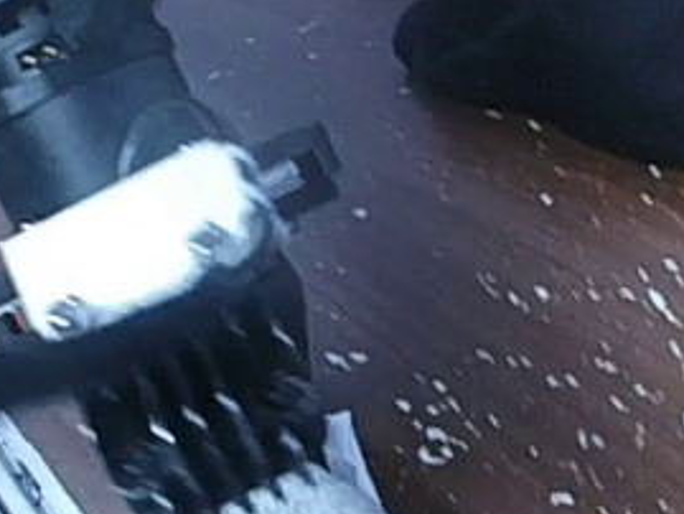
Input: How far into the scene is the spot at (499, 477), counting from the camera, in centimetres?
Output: In camera coordinates, the spot at (499, 477) has a depth of 25.4 centimetres.
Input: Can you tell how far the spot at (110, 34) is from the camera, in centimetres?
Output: The spot at (110, 34) has a depth from the camera of 19.5 centimetres.
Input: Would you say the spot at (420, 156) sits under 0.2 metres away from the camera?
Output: No.
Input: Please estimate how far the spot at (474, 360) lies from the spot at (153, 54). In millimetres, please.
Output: Taking depth into account, the spot at (474, 360) and the spot at (153, 54) are 145 millimetres apart.
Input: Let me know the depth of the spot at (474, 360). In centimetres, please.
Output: The z-distance from the camera to the spot at (474, 360) is 28.2 centimetres.
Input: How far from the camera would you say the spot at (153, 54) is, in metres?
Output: Seen from the camera, the spot at (153, 54) lies at a depth of 0.204 metres.
